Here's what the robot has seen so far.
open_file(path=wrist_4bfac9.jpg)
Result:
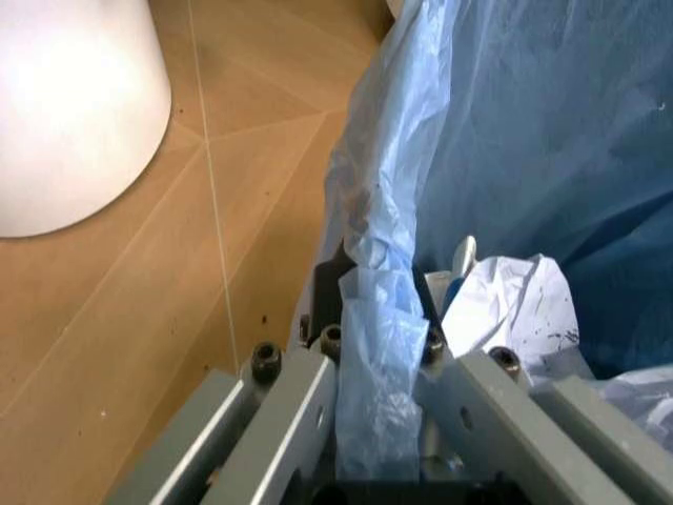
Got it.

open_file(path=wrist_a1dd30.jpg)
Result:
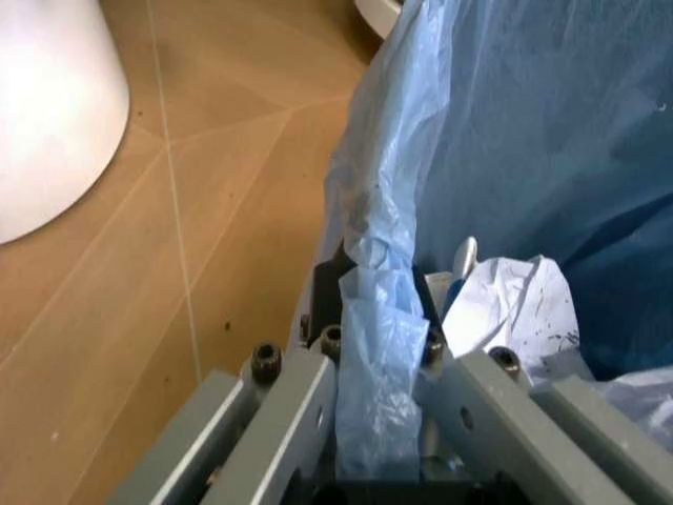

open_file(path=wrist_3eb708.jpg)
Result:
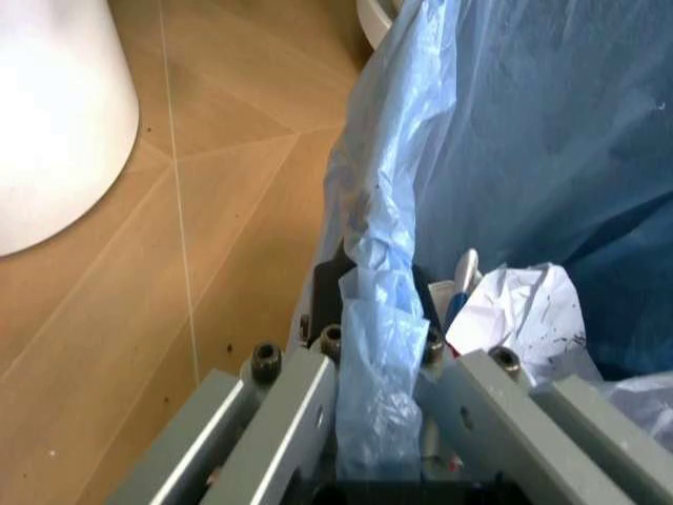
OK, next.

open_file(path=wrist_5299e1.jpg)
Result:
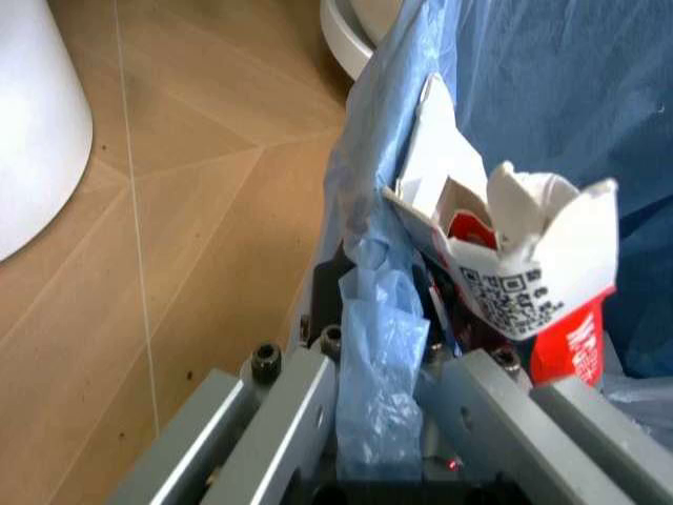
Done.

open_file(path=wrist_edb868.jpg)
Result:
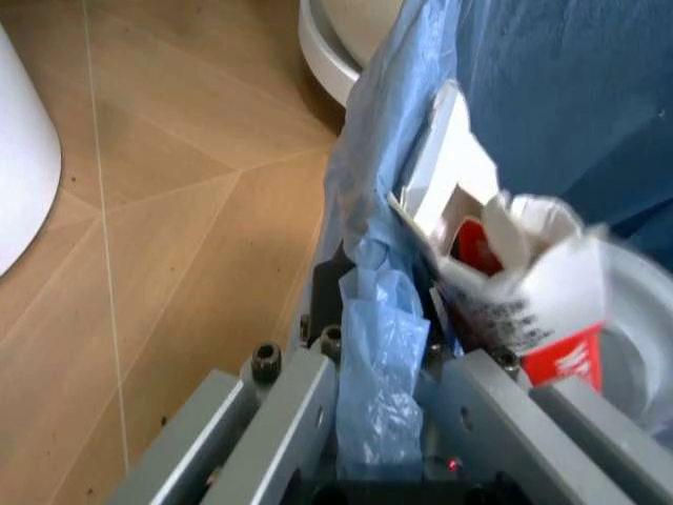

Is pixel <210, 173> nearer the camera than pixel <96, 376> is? no
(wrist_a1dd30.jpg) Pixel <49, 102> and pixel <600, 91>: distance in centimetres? 51.0 centimeters
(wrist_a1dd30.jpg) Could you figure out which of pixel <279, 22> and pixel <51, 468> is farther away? pixel <279, 22>
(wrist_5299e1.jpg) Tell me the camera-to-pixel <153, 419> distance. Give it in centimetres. 39.0 centimeters
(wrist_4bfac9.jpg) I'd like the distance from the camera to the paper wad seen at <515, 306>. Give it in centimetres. 18.2 centimeters
